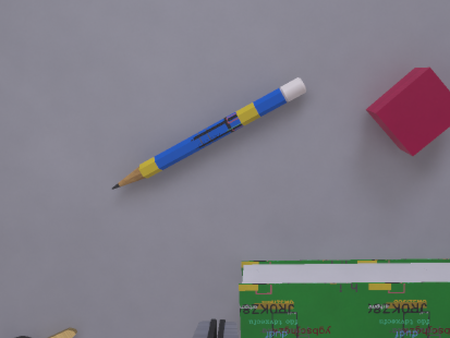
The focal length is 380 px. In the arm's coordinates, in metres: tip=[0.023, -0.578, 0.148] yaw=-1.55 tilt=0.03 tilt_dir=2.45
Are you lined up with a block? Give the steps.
Block: at (416, 110)
Going straight down, the gripper lands at: (241, 197)
Gap right in the image ≈ 0.091 m
Gap up in the image ≈ 0.054 m
Image right, in the arm's axes = (cos(yaw), sin(yaw)) = (cos(-1.55), sin(-1.55)) = (0.021, -1.000)
Image up, in the arm's axes = (-sin(yaw), cos(yaw)) = (1.000, 0.021)
Move = gap right · image right + gap up · image up = 0.091 · (0.021, -1.000) + 0.054 · (1.000, 0.021) = (0.056, -0.090) m
Target = tip + move = (0.023, -0.578) + (0.056, -0.090) = (0.079, -0.668) m
Length of the move = √(0.056² + (-0.090)²) = 0.106 m
Lined up (within 0.02 m)? 0.106 ≥ 0.02, so no
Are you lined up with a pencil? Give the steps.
Pencil: at (216, 131)
Going straight down, the gripper lands at: (241, 197)
Gap right in the image ≈ -0.013 m
Gap up in the image ≈ 0.041 m
Image right, in the arm's axes = (cos(yaw), sin(yaw)) = (cos(-1.55), sin(-1.55)) = (0.021, -1.000)
Image up, in the arm's axes = (-sin(yaw), cos(yaw)) = (1.000, 0.021)
Move = gap right · image right + gap up · image up = -0.013 · (0.021, -1.000) + 0.041 · (1.000, 0.021) = (0.041, 0.014) m
Target = tip + move = (0.023, -0.578) + (0.041, 0.014) = (0.064, -0.564) m
Length of the move = √(0.041² + 0.014²) = 0.043 m
Lined up (within 0.02 m)? 0.043 ≥ 0.02, so no
